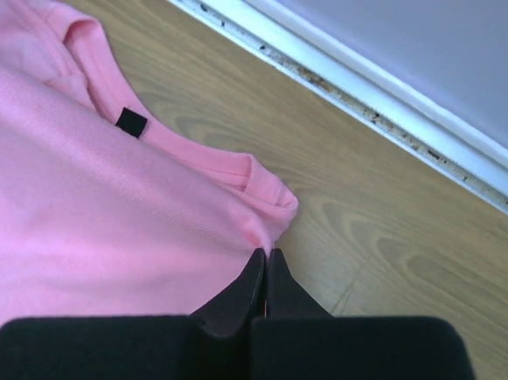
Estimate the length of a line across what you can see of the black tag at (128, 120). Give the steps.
True size ~ 1.6 cm
Opposite edges: (120, 116), (143, 129)
Apparent size = sqrt((143 - 120)**2 + (129 - 116)**2) = 26 px
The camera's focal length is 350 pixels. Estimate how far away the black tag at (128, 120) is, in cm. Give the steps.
Depth = focal length * true size / apparent size = 350 * 1.6 / 26 = 21.5 cm
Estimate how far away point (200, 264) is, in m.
0.194
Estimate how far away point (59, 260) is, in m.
0.195
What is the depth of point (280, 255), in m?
0.139
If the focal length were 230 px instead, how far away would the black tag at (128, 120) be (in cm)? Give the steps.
Depth = focal length * true size / apparent size = 230 * 1.6 / 26 = 14.2 cm
